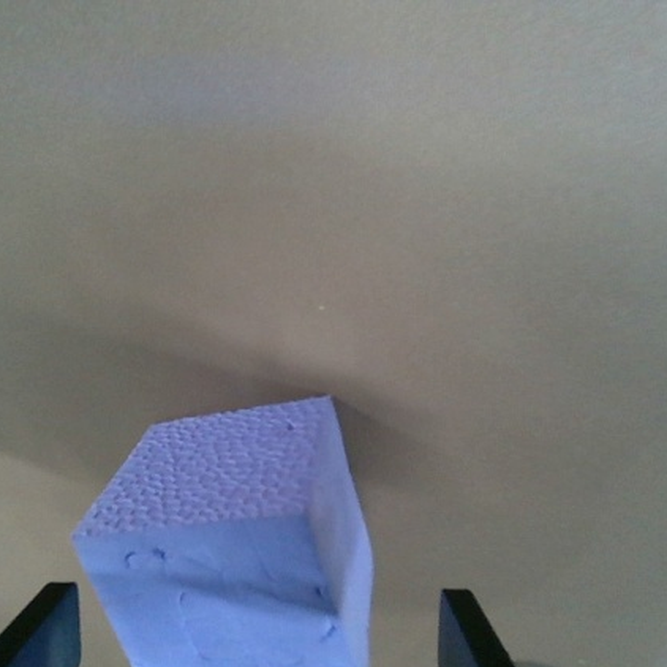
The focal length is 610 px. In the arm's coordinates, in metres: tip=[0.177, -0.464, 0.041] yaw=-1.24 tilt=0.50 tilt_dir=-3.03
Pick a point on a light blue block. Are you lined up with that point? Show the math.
Light blue block: at (225, 549)
Spot straight below the gripper: (260, 617)
Error right in the image ~ -0.005 m
Error up in the image ~ 0.037 m
Image right, in the arm's axes = (cos(yaw), sin(yaw)) = (cos(-1.24), sin(-1.24)) = (0.325, -0.946)
Image up, in the arm's axes = (-sin(yaw), cos(yaw)) = (0.946, 0.325)
Move = error right * image right + error up * image up = -0.005 * (0.325, -0.946) + 0.037 * (0.946, 0.325) = (0.033, 0.017) m
New position = tip + move = (0.177, -0.464) + (0.033, 0.017) = (0.210, -0.447) m
Distance to move = sqrt(0.033**2 + 0.017**2) = 0.037 m
Lined up (within 0.02 m)? 0.037 >= 0.02, so no
